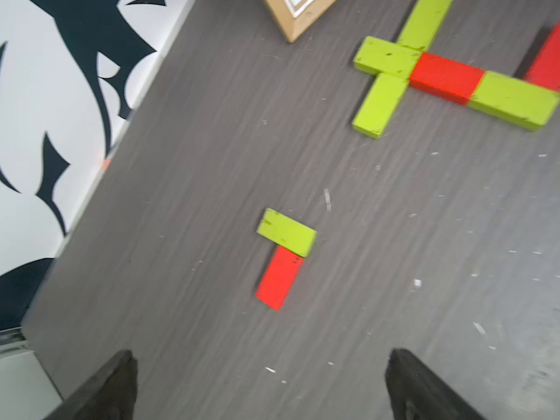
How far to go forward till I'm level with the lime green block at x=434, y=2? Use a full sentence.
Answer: Along the tool axis, the lime green block at x=434, y=2 sits beyond the tool tip by 28.5 cm.
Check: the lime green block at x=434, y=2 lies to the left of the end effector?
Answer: No
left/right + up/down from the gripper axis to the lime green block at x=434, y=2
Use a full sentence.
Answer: The alignment correction needed for the lime green block at x=434, y=2 in the gripper's frame is 18.0 cm to the right and 12.8 cm up.
